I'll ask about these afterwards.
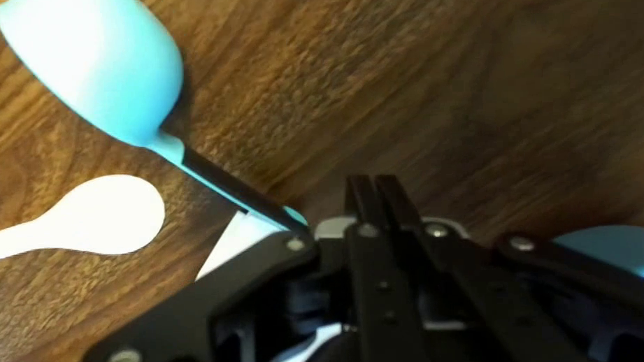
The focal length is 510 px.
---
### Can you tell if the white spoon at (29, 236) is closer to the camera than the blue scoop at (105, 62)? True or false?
false

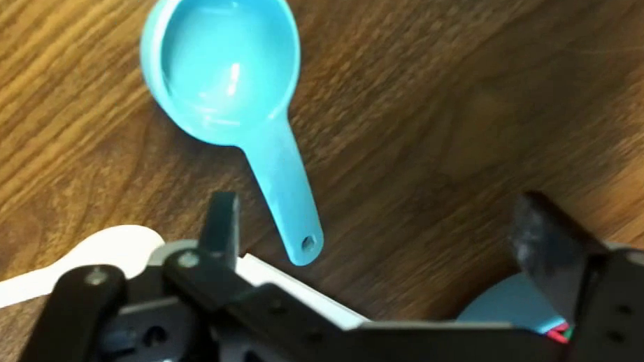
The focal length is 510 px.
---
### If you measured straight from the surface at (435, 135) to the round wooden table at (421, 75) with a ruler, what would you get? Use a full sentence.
Measured in 3D, the distance from the surface at (435, 135) to the round wooden table at (421, 75) is 3.1 cm.

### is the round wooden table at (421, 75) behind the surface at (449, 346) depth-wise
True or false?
true

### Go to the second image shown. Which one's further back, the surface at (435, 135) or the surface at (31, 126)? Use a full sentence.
Ranking the surface at (435, 135) and the surface at (31, 126) by depth, the farther comes out as the surface at (435, 135).

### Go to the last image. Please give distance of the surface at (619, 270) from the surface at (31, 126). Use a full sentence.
The direct distance between the surface at (619, 270) and the surface at (31, 126) works out to 21.8 cm.

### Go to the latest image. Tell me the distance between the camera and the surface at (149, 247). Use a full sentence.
From where the picture was taken, the surface at (149, 247) is about 24.7 cm away.

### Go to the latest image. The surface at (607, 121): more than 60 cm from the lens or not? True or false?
false

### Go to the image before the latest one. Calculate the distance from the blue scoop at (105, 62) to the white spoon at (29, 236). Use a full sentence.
The blue scoop at (105, 62) and the white spoon at (29, 236) sit about 11.3 cm from each other.

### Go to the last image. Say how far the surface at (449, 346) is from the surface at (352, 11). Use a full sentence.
The straight-line distance between the surface at (449, 346) and the surface at (352, 11) is 16.1 cm.

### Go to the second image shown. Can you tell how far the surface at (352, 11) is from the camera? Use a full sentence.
The distance from the camera to the surface at (352, 11) is 21.9 cm.

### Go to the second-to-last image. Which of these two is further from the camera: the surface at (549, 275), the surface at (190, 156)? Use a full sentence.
Comparing the surface at (549, 275) with the surface at (190, 156), the object at greater depth is the surface at (190, 156).

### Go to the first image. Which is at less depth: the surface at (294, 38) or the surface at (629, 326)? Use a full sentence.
Between the surface at (294, 38) and the surface at (629, 326), the one closer to the camera is the surface at (629, 326).

